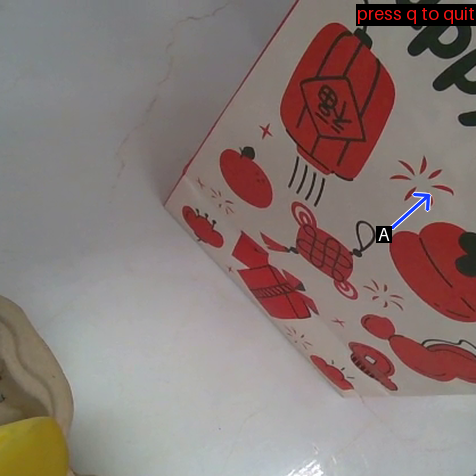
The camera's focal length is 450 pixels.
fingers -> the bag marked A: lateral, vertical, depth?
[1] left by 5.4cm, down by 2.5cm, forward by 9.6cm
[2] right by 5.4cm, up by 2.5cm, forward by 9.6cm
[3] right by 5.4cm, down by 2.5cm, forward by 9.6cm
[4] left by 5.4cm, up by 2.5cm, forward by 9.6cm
[2] right by 5.4cm, up by 2.5cm, forward by 9.6cm
